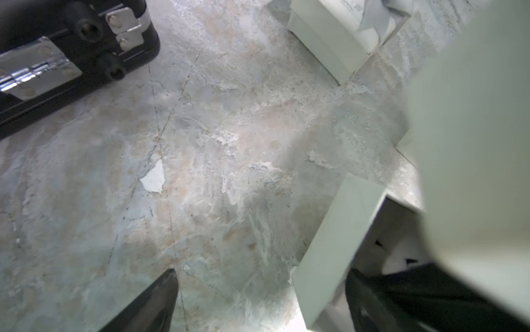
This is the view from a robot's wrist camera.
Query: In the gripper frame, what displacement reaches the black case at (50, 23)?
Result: 10.1cm to the left / 10.6cm up / 4.6cm forward.
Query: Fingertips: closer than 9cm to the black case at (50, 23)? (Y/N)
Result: N.
